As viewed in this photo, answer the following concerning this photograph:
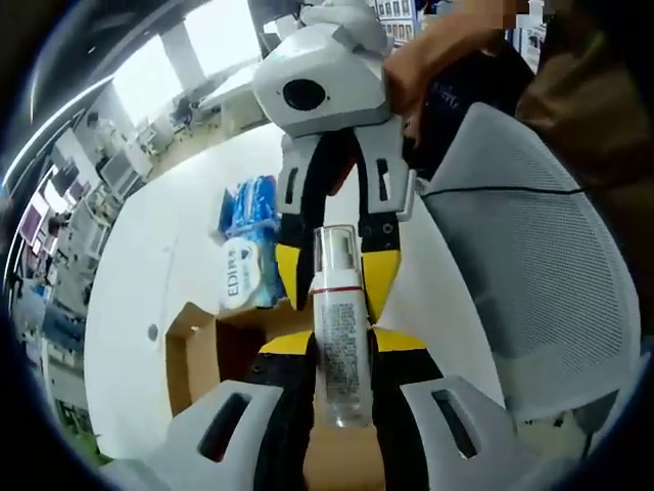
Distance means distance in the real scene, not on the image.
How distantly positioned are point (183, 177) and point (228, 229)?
19.16 inches

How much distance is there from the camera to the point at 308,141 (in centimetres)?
13.8

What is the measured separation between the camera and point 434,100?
72.4cm

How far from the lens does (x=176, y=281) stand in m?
0.36

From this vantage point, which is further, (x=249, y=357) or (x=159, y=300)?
(x=159, y=300)

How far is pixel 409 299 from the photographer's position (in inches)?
11.25

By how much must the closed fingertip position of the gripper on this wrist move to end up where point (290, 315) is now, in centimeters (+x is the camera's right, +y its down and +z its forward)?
(-5.4, 4.6, 13.1)

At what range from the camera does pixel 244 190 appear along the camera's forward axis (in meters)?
0.39

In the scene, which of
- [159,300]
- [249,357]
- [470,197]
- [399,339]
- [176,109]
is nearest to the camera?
[399,339]

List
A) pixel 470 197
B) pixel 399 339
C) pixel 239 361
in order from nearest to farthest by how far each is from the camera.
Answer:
pixel 399 339 → pixel 239 361 → pixel 470 197

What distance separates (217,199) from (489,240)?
1.628ft

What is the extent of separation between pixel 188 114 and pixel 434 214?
4.79 m

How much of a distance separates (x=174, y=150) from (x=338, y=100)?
14.537 feet

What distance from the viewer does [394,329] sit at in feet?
0.87

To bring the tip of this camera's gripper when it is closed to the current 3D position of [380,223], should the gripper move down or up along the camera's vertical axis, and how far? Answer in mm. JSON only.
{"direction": "up", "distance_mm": 59}

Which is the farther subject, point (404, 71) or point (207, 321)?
point (207, 321)

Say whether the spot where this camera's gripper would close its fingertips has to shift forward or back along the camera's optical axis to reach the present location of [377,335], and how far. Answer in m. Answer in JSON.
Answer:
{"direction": "back", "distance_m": 0.023}

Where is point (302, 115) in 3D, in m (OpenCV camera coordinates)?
(-0.019, -0.071, 0.109)

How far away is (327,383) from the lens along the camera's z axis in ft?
0.29

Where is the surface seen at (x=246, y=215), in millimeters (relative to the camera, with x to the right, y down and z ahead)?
(-154, -39, 352)

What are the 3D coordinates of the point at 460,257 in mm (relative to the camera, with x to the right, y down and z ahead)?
(208, 32, 319)

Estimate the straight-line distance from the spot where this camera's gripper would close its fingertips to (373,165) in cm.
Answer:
9.8

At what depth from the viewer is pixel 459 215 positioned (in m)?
0.31

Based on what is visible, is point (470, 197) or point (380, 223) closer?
point (380, 223)

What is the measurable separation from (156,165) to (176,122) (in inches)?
39.69

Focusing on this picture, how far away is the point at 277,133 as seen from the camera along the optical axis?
0.64 metres

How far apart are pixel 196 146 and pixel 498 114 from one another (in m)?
3.70
